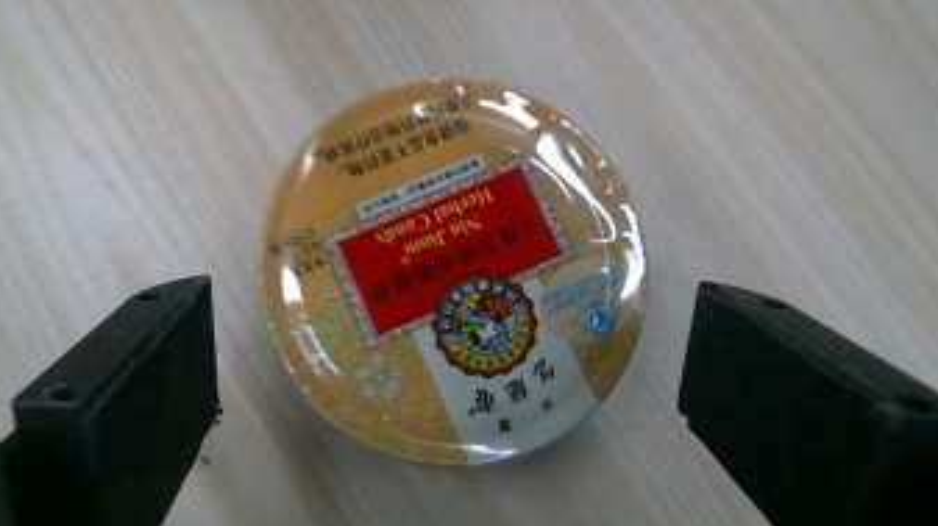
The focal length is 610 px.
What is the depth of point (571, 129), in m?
0.114
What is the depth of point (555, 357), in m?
0.108
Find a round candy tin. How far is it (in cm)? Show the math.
Position in the image: (452, 260)
Opposite edges: (453, 82), (453, 463)
Size in pixels = 463 - 82 = 381 px
True size ≈ 6.9 cm
Distance = focal length · true size / size in pixels = 610 · 6.9 / 381 = 11.0 cm
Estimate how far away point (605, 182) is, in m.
0.113
